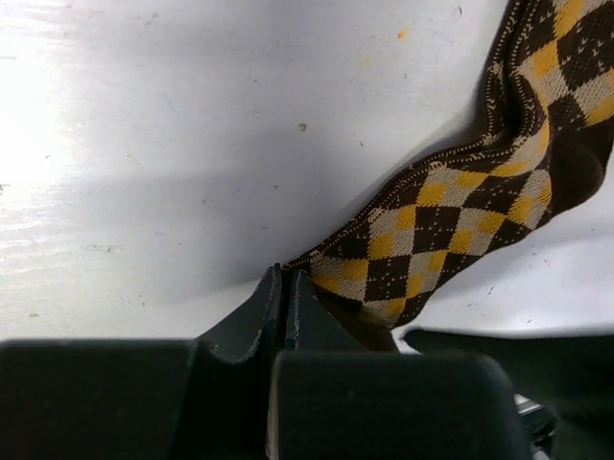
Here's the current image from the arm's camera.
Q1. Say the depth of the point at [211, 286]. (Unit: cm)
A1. ~14.8 centimetres.

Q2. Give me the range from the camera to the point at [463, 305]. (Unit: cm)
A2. ~22.8 centimetres.

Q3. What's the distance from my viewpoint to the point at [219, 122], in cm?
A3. ~11.4 centimetres.

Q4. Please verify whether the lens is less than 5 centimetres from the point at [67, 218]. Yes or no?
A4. No.

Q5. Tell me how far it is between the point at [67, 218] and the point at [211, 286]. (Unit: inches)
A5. ~2.2 inches.

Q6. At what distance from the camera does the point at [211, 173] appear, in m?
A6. ~0.122 metres.

